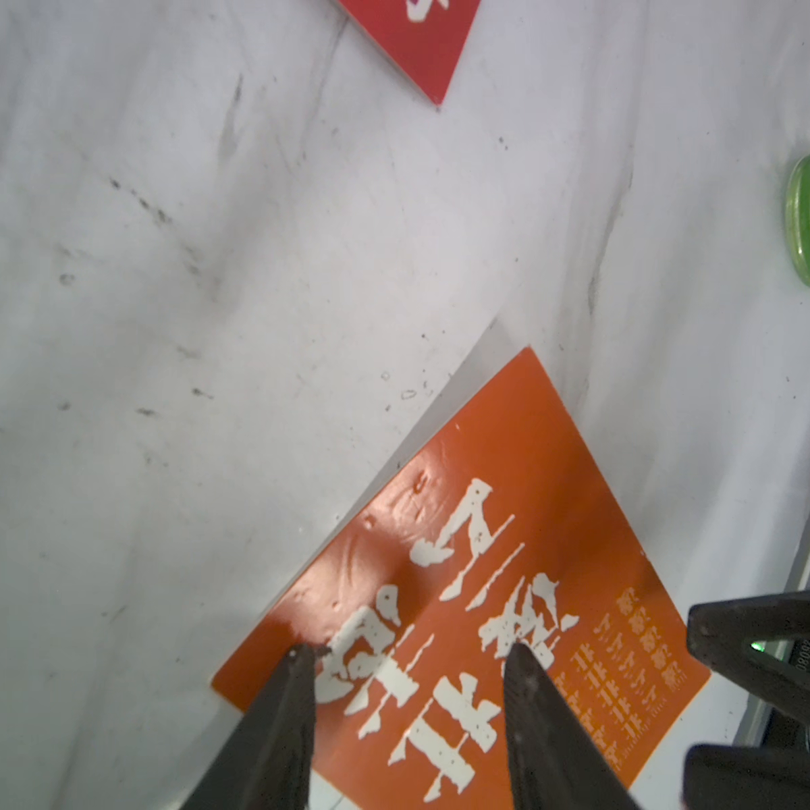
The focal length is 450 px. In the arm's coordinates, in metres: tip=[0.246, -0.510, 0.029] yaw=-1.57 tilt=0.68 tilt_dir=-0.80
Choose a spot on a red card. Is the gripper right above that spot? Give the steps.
Red card: pixel (416, 29)
Where the gripper would land: (376, 645)
Error right in the image ≈ 0.008 m
Error up in the image ≈ 0.128 m
Image right, in the arm's axes = (cos(yaw), sin(yaw)) = (cos(-1.57), sin(-1.57)) = (0.001, -1.000)
Image up, in the arm's axes = (-sin(yaw), cos(yaw)) = (1.000, 0.001)
Move = error right · image right + error up · image up = 0.008 · (0.001, -1.000) + 0.128 · (1.000, 0.001) = (0.128, -0.008) m
Goal = tip + move = (0.246, -0.510) + (0.128, -0.008) = (0.374, -0.518) m
Length of the move = √(0.128² + (-0.008)²) = 0.128 m
Lined up (within 0.02 m)? 0.128 ≥ 0.02, so no
